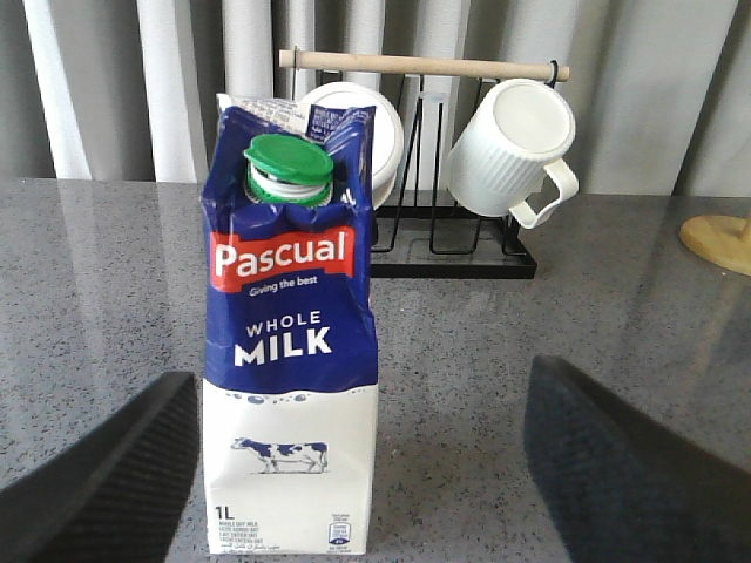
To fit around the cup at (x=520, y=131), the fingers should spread 9.8 cm.
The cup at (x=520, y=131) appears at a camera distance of 43.3 cm.
